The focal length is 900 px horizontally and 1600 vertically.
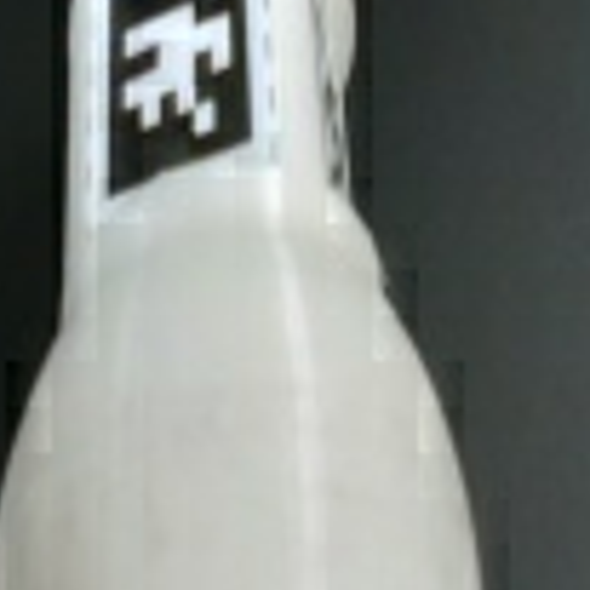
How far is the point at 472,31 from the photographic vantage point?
17.5 cm

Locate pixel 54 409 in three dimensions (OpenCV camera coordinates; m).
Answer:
(-0.028, 0.007, 0.104)

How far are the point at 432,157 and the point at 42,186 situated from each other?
71 mm

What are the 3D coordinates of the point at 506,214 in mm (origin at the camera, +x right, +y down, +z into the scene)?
(39, -8, 167)

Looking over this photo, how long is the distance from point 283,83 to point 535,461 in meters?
0.07

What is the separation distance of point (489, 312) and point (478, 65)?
0.093 ft

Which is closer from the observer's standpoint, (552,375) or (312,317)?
(312,317)

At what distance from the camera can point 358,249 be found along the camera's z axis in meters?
0.11

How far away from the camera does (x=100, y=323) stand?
10.6 centimetres

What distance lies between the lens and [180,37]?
12.1cm

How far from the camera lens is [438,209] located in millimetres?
166

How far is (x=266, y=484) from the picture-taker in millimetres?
95

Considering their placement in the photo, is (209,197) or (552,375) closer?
(209,197)

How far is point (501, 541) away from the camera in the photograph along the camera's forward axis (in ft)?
0.51

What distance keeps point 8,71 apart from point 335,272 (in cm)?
8.2

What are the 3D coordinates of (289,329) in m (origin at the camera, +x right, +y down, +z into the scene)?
(-0.001, 0.002, 0.101)

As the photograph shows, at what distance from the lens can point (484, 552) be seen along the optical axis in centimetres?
15.4

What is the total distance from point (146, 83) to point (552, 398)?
0.264 feet

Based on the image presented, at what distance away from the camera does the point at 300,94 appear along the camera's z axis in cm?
11.7
